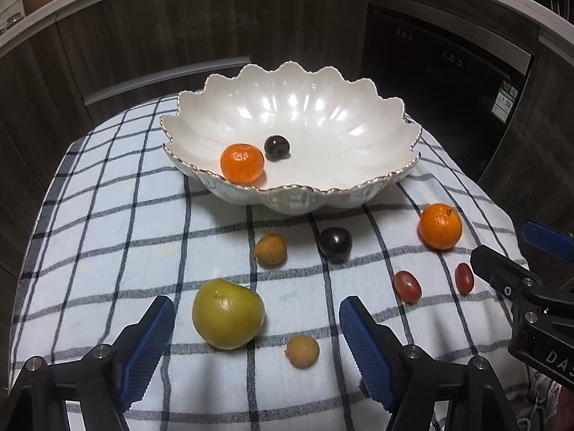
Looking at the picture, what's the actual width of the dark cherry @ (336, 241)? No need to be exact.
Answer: 1 inch
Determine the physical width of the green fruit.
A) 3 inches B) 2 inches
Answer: B) 2 inches
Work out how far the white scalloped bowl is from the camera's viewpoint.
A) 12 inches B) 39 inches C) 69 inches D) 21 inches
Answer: A) 12 inches
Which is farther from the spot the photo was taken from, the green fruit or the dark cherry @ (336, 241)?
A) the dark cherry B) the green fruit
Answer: A) the dark cherry
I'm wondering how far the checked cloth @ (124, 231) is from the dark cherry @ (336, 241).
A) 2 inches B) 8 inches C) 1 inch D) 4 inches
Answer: B) 8 inches
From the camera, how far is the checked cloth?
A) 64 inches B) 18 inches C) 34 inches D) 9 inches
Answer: D) 9 inches
